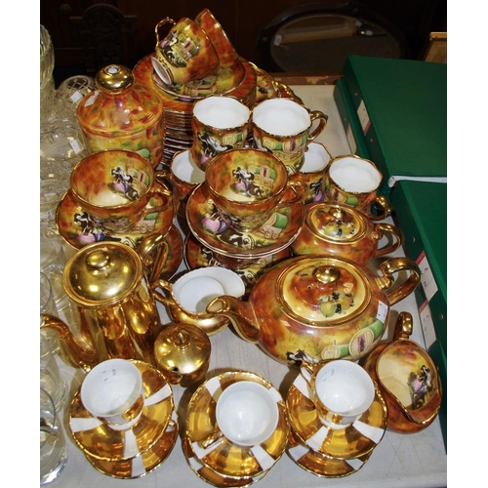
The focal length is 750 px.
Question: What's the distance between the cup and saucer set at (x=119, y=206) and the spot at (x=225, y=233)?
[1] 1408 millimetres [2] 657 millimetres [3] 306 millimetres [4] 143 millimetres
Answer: 4

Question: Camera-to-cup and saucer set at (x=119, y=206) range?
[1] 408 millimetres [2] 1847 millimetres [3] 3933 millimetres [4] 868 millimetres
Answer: 4

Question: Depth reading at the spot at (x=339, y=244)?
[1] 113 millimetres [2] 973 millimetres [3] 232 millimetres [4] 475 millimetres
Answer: 2

